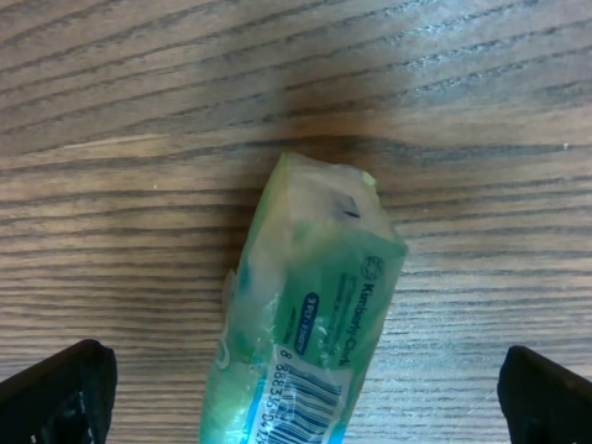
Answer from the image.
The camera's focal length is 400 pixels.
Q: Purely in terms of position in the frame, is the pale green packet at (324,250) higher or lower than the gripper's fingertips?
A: The pale green packet at (324,250) is higher in the frame.
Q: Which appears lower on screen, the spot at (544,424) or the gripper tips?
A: In the photo, the spot at (544,424) appears lower than the gripper tips.
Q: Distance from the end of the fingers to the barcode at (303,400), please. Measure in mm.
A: Something like 17 mm.
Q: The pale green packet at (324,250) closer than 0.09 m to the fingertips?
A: Yes.
